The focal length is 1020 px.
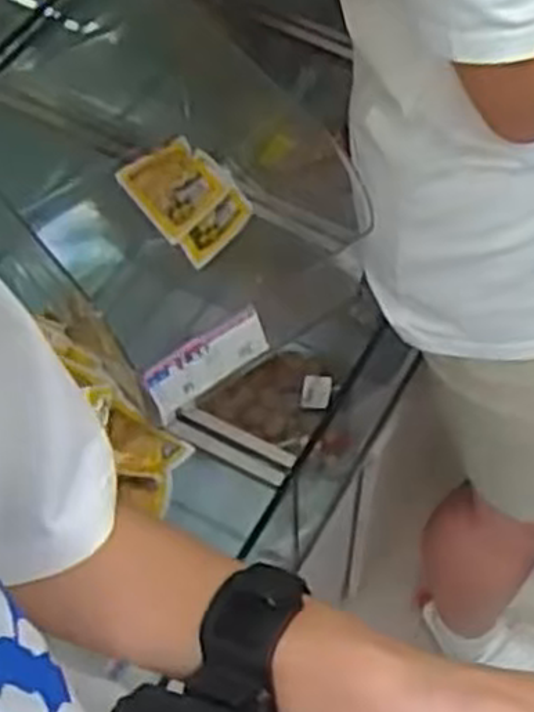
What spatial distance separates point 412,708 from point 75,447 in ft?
0.561

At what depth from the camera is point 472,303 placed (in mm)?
905

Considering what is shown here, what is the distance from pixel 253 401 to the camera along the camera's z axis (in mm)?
1155

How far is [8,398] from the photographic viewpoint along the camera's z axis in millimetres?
407

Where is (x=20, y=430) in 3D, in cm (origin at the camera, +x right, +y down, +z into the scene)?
(-9.7, 3.0, 41.9)

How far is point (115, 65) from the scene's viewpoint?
1.362 metres

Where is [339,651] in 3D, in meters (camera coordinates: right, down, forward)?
(0.028, 0.117, 0.397)

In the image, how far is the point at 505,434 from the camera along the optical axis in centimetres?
99.3

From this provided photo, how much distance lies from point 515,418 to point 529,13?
0.449 meters

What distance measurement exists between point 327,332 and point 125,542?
2.385ft

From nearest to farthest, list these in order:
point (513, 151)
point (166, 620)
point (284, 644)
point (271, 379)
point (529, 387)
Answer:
1. point (284, 644)
2. point (166, 620)
3. point (513, 151)
4. point (529, 387)
5. point (271, 379)

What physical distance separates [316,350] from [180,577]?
72.9 centimetres

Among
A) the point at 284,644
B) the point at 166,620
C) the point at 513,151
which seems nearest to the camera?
the point at 284,644

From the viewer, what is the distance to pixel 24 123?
113.6 cm

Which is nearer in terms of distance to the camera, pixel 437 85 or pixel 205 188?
pixel 437 85

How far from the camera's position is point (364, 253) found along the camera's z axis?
2.994 ft

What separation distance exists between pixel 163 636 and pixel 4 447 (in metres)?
0.111

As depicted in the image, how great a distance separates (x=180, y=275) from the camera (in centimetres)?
121.7

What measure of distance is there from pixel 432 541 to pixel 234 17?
2.224ft

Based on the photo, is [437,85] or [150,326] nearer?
[437,85]

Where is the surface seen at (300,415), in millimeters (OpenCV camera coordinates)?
(37, 65, 1113)

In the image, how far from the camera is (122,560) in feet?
1.512

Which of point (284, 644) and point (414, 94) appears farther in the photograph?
point (414, 94)
